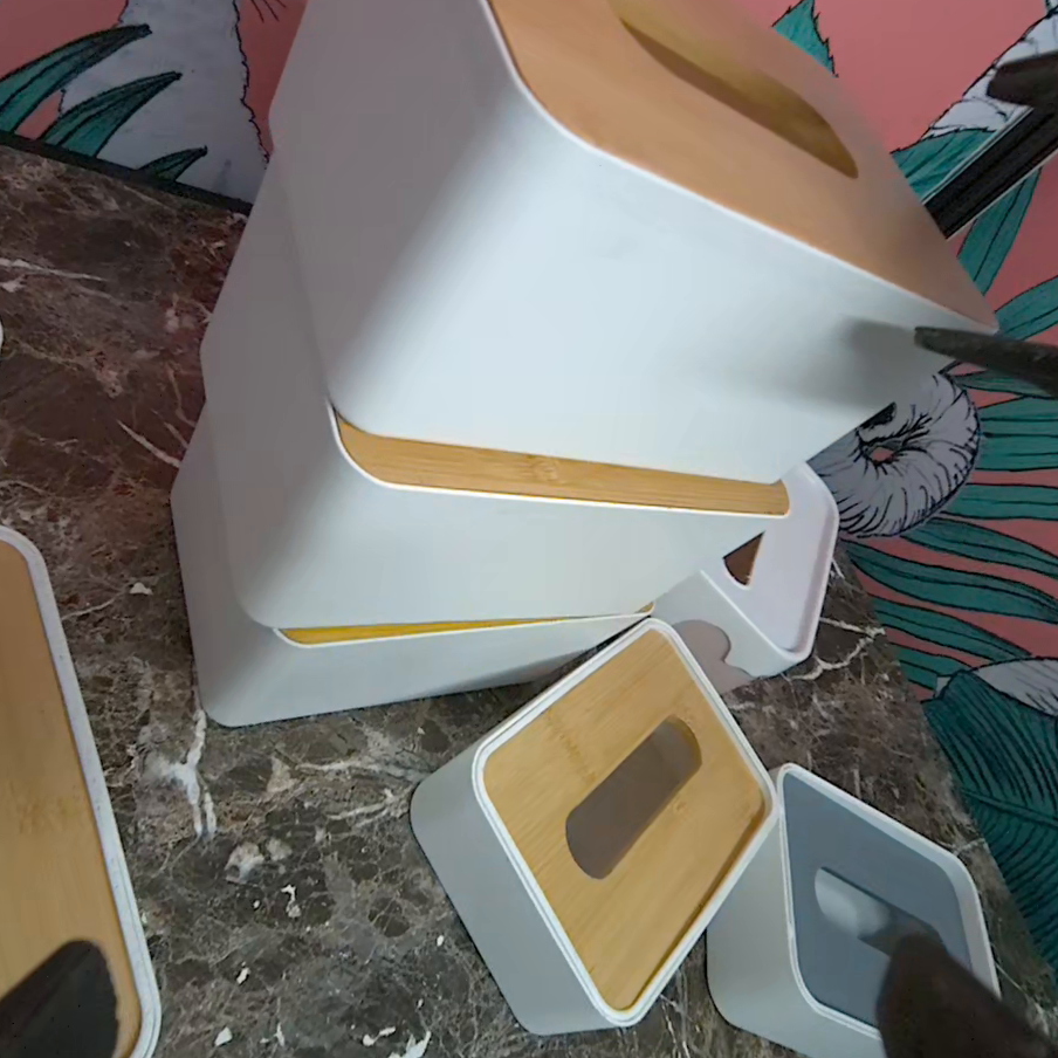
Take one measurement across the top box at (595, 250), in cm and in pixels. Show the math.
Actual span ~ 20.8 cm
Endpoints: (297, 36), (846, 430)
Span in pixels = sqrt((846 - 297)**2 + (430 - 36)**2) = 676 px
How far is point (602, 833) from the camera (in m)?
0.363
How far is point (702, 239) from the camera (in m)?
0.177
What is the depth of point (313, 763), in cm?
36.3
